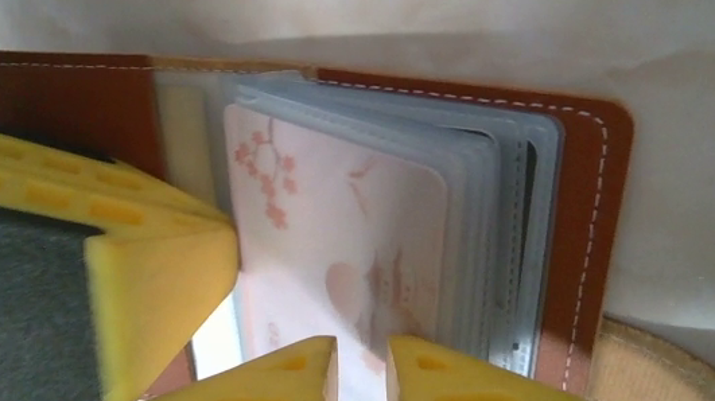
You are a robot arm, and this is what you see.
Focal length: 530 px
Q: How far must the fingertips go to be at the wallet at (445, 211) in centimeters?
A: 3.1 centimetres
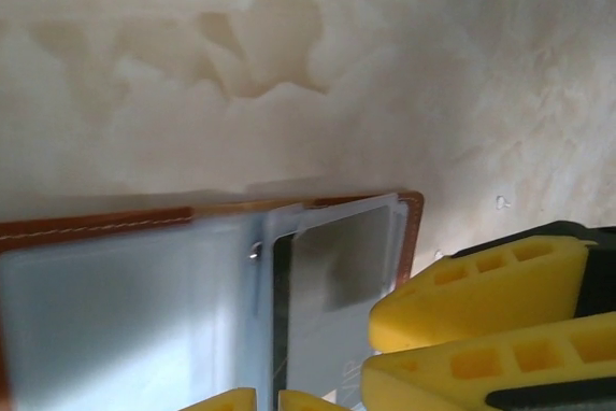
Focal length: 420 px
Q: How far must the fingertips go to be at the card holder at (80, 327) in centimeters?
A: 5.1 centimetres
